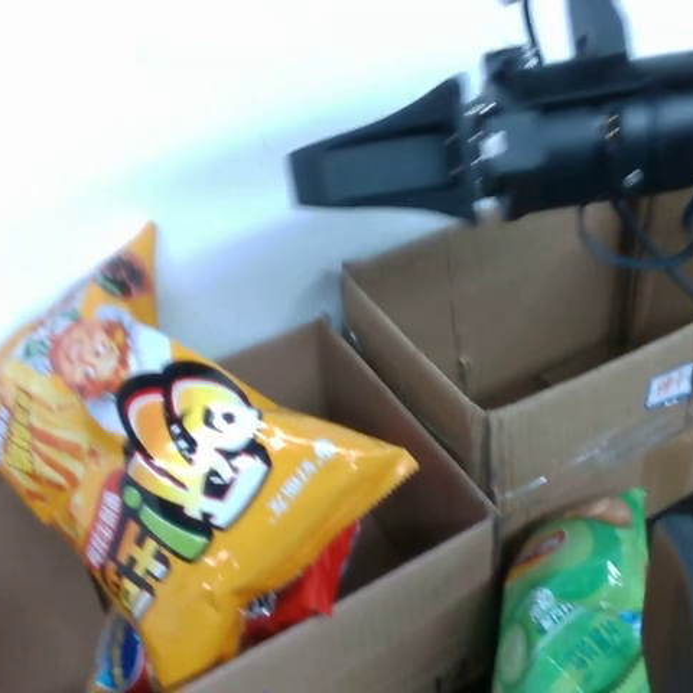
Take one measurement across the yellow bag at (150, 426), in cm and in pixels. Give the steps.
Real size ≈ 18.9 cm
Edges: (46, 315), (292, 577)
Apparent size = sqrt((292 - 46)^2 + (577 - 315)^2) = 359 px
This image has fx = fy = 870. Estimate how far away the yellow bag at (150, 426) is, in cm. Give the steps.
Depth = focal length * real size / apparent size = 870 * 18.9 / 359 = 45.8 cm
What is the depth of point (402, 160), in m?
0.341
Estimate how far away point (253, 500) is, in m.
0.421
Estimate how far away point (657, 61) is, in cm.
35.3
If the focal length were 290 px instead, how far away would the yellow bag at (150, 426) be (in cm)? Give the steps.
Depth = focal length * real size / apparent size = 290 * 18.9 / 359 = 15.3 cm
